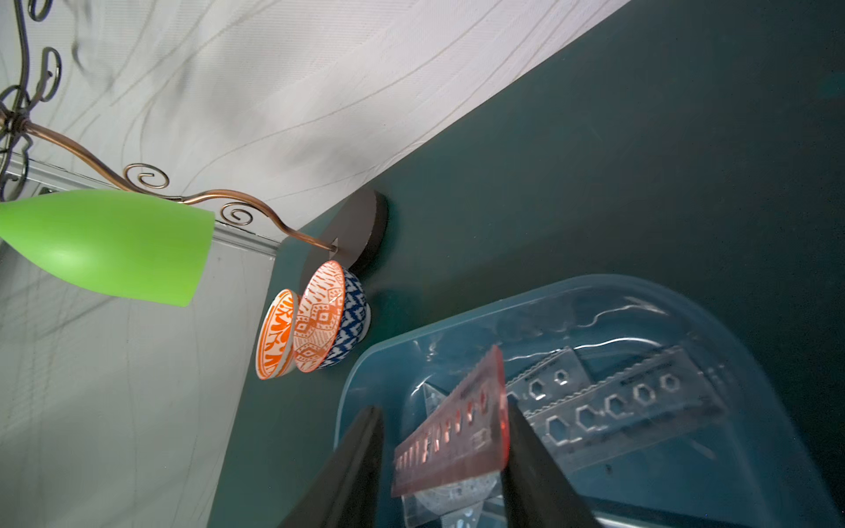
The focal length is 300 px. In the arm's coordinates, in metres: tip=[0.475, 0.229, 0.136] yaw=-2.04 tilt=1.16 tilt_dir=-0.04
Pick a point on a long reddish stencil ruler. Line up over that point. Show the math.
Long reddish stencil ruler: pixel (450, 439)
Spot straight below the gripper: (464, 432)
Error right in the image ≈ -0.011 m
Error up in the image ≈ -0.002 m
Image right, in the arm's axes = (cos(yaw), sin(yaw)) = (cos(-2.04), sin(-2.04)) = (-0.452, -0.892)
Image up, in the arm's axes = (-sin(yaw), cos(yaw)) = (0.892, -0.452)
Move = error right × image right + error up × image up = -0.011 × (-0.452, -0.892) + (-0.002) × (0.892, -0.452) = (0.003, 0.011) m
Goal = tip + move = (0.475, 0.229) + (0.003, 0.011) = (0.478, 0.240) m
Distance to move = √(0.003² + 0.011²) = 0.011 m
Lined up before the move (within 0.02 m)? 0.011 < 0.02, so yes
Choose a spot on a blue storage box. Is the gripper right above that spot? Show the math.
Blue storage box: pixel (412, 338)
Spot straight below the gripper: (464, 432)
Error right in the image ≈ -0.084 m
Error up in the image ≈ 0.058 m
Image right, in the arm's axes = (cos(yaw), sin(yaw)) = (cos(-2.04), sin(-2.04)) = (-0.452, -0.892)
Image up, in the arm's axes = (-sin(yaw), cos(yaw)) = (0.892, -0.452)
Move = error right × image right + error up × image up = -0.084 × (-0.452, -0.892) + 0.058 × (0.892, -0.452) = (0.090, 0.049) m
Goal = tip + move = (0.475, 0.229) + (0.090, 0.049) = (0.565, 0.278) m
Distance to move = √(0.090² + 0.049²) = 0.102 m
Lined up (within 0.02 m)? 0.102 ≥ 0.02, so no
